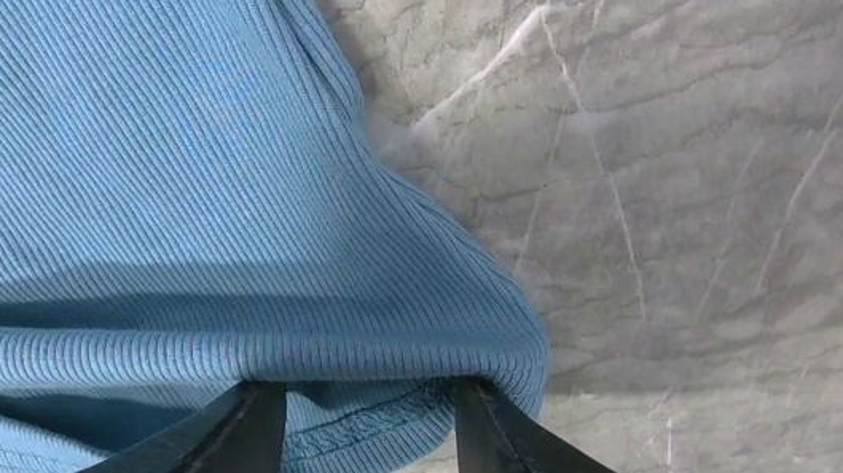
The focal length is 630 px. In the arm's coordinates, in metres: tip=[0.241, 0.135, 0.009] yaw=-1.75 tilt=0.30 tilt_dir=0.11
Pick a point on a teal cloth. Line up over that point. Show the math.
Teal cloth: pixel (134, 209)
Spot straight below the gripper: (367, 378)
Gap right in the image ≈ -0.047 m
Gap up in the image ≈ 0.042 m
Image right, in the arm's axes = (cos(yaw), sin(yaw)) = (cos(-1.75), sin(-1.75)) = (-0.178, -0.984)
Image up, in the arm's axes = (-sin(yaw), cos(yaw)) = (0.984, -0.178)
Move = gap right × image right + gap up × image up = -0.047 × (-0.178, -0.984) + 0.042 × (0.984, -0.178) = (0.050, 0.039) m
Target = tip + move = (0.241, 0.135) + (0.050, 0.039) = (0.291, 0.174) m
Distance to move = √(0.050² + 0.039²) = 0.063 m
Already lined up (within 0.02 m)? 0.063 ≥ 0.02, so no
